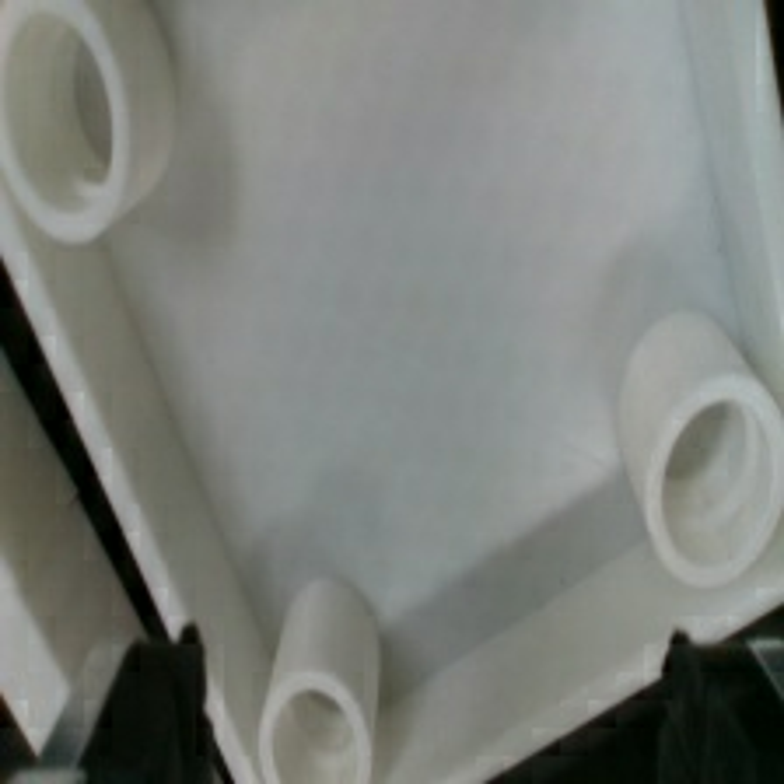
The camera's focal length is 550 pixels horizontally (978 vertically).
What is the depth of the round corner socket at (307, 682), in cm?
17.3
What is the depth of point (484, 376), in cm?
16.5
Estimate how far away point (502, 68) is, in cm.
14.5
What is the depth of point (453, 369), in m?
0.165
